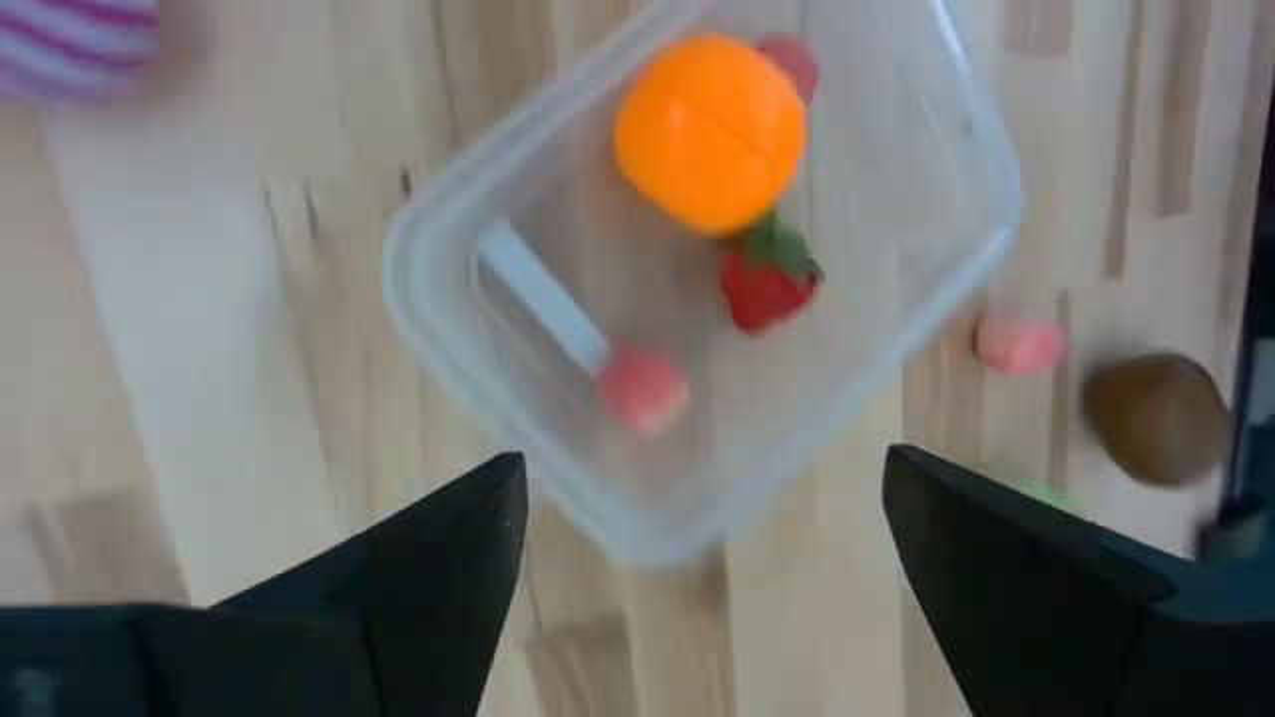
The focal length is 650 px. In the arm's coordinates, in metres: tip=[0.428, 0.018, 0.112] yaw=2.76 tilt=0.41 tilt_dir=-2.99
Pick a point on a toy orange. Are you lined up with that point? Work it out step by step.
Toy orange: at (710, 122)
Where the gripper would land: (558, 378)
Offset right in the image ≈ 0.030 m
Offset up in the image ≈ 0.072 m
Image right, in the arm's axes = (cos(yaw), sin(yaw)) = (cos(2.76), sin(2.76)) = (-0.928, 0.372)
Image up, in the arm's axes = (-sin(yaw), cos(yaw)) = (-0.372, -0.928)
Move = offset right × image right + offset up × image up = 0.030 × (-0.928, 0.372) + 0.072 × (-0.372, -0.928) = (-0.055, -0.056) m
Goal = tip + move = (0.428, 0.018) + (-0.055, -0.056) = (0.373, -0.038) m
Distance to move = √((-0.055)² + (-0.056)²) = 0.078 m
Lined up (within 0.02 m)? 0.078 ≥ 0.02, so no
